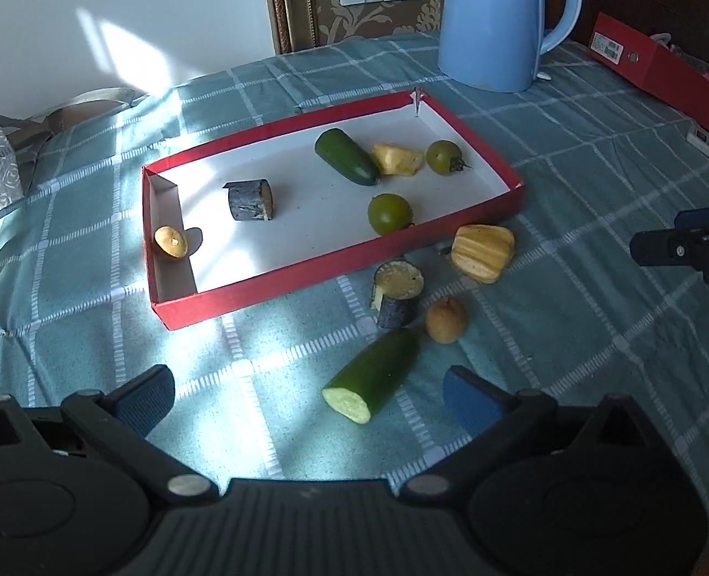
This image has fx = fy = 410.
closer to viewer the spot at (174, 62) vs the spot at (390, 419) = the spot at (390, 419)
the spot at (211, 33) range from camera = 61.1 cm
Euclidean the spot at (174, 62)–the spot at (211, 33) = 8.9 cm
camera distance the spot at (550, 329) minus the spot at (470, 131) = -8.6 cm
